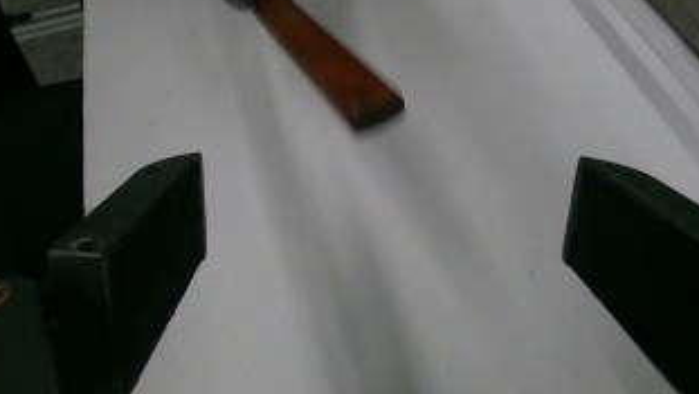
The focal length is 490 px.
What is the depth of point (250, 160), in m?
0.201
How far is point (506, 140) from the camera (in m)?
0.196
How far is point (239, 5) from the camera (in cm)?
19.4
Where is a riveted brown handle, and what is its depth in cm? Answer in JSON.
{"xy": [365, 100], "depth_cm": 14.2}
